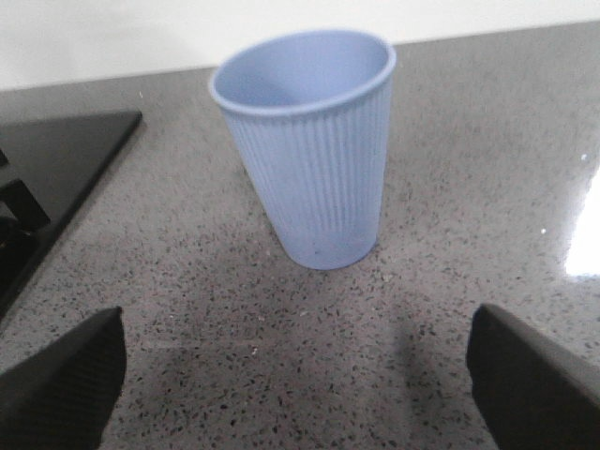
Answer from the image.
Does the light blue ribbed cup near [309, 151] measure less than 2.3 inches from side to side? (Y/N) N
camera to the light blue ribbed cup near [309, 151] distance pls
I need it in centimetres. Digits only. 18.7
